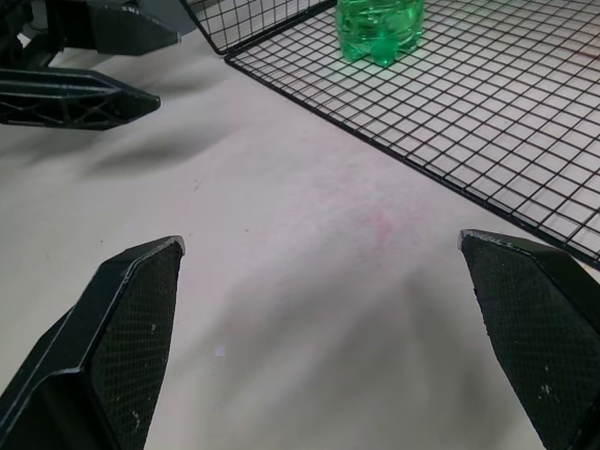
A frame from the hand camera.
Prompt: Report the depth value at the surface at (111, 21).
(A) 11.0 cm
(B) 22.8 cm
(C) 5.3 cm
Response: (B)

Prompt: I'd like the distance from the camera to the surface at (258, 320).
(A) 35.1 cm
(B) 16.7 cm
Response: (B)

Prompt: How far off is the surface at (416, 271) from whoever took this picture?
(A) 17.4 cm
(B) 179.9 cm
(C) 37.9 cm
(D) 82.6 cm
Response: (A)

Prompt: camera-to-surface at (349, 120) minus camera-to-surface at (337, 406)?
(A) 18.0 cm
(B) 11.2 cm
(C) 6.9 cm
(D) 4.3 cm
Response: (B)

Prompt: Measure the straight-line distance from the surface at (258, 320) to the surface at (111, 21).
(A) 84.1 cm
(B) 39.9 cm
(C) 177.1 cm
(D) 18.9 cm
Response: (D)

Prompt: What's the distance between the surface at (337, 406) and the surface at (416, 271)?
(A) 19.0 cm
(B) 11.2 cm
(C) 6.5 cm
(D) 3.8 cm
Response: (C)

